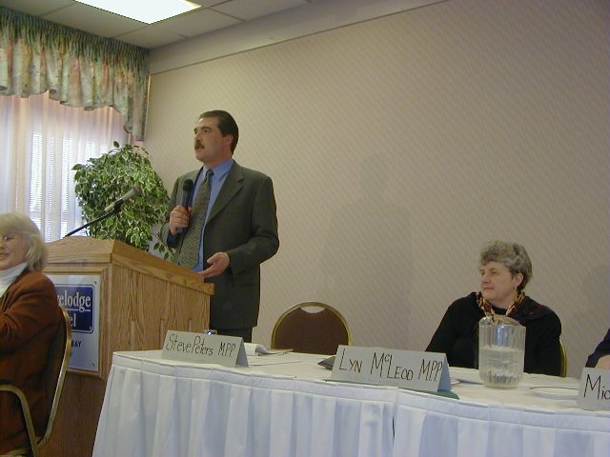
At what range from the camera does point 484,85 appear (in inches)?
147

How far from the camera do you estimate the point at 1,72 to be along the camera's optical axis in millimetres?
4680

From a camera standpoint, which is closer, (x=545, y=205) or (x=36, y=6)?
(x=545, y=205)

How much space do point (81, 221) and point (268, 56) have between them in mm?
1823

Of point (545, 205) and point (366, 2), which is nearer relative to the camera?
point (545, 205)

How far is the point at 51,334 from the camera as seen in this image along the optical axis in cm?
217

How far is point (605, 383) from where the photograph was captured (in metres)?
1.24

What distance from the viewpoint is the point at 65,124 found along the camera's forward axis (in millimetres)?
5184

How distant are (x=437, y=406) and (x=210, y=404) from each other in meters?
0.57

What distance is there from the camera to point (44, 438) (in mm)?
2078

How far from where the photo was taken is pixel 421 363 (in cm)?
142

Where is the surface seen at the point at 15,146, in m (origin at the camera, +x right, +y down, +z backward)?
(-1.98, -0.56, -4.90)

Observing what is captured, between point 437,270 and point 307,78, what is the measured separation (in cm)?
153

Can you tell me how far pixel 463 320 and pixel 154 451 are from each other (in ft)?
4.35

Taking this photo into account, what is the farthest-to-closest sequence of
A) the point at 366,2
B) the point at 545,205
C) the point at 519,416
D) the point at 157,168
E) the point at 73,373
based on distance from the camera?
the point at 157,168, the point at 366,2, the point at 545,205, the point at 73,373, the point at 519,416

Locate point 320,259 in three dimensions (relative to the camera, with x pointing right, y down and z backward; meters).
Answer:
(0.10, 0.19, -4.38)

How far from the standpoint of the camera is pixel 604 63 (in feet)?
11.0

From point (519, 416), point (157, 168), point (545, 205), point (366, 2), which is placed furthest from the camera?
point (157, 168)

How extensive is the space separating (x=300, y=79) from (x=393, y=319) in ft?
5.42

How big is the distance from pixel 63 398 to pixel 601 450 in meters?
1.67

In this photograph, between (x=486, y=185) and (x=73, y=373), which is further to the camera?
(x=486, y=185)

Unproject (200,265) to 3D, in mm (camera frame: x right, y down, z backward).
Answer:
(-416, 146, -2855)

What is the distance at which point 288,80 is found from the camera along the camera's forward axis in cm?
464
